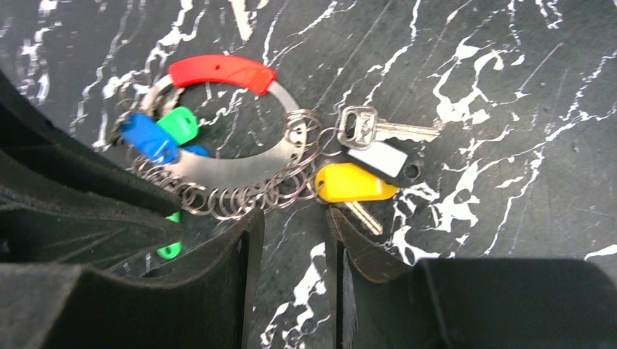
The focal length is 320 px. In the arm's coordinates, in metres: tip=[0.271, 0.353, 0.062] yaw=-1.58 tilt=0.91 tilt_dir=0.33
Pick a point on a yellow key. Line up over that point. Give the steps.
Yellow key: pixel (345, 185)
Spot straight below the gripper: (325, 204)
Gap right in the image ~ 0.015 m
Gap up in the image ~ 0.012 m
Image right, in the arm's axes = (cos(yaw), sin(yaw)) = (cos(-1.58), sin(-1.58)) = (-0.009, -1.000)
Image up, in the arm's axes = (-sin(yaw), cos(yaw)) = (1.000, -0.009)
Move = gap right * image right + gap up * image up = 0.015 * (-0.009, -1.000) + 0.012 * (1.000, -0.009) = (0.012, -0.015) m
Goal = tip + move = (0.271, 0.353) + (0.012, -0.015) = (0.283, 0.338) m
Length of the move = sqrt(0.012**2 + (-0.015)**2) = 0.019 m
Lined up already (within 0.02 m)? 0.019 < 0.02, so yes
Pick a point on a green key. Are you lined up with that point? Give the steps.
Green key: pixel (178, 123)
Spot straight below the gripper: (325, 204)
Gap right in the image ~ -0.096 m
Gap up in the image ~ 0.052 m
Image right, in the arm's axes = (cos(yaw), sin(yaw)) = (cos(-1.58), sin(-1.58)) = (-0.009, -1.000)
Image up, in the arm's axes = (-sin(yaw), cos(yaw)) = (1.000, -0.009)
Move = gap right * image right + gap up * image up = -0.096 * (-0.009, -1.000) + 0.052 * (1.000, -0.009) = (0.053, 0.096) m
Goal = tip + move = (0.271, 0.353) + (0.053, 0.096) = (0.324, 0.449) m
Length of the move = sqrt(0.053**2 + 0.096**2) = 0.110 m
Lined up (within 0.02 m)? 0.110 >= 0.02, so no
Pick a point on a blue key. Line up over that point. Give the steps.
Blue key: pixel (144, 134)
Spot straight below the gripper: (325, 204)
Gap right in the image ~ -0.125 m
Gap up in the image ~ 0.046 m
Image right, in the arm's axes = (cos(yaw), sin(yaw)) = (cos(-1.58), sin(-1.58)) = (-0.009, -1.000)
Image up, in the arm's axes = (-sin(yaw), cos(yaw)) = (1.000, -0.009)
Move = gap right * image right + gap up * image up = -0.125 * (-0.009, -1.000) + 0.046 * (1.000, -0.009) = (0.047, 0.125) m
Goal = tip + move = (0.271, 0.353) + (0.047, 0.125) = (0.318, 0.478) m
Length of the move = sqrt(0.047**2 + 0.125**2) = 0.134 m
Lined up already (within 0.02 m)? 0.134 >= 0.02, so no
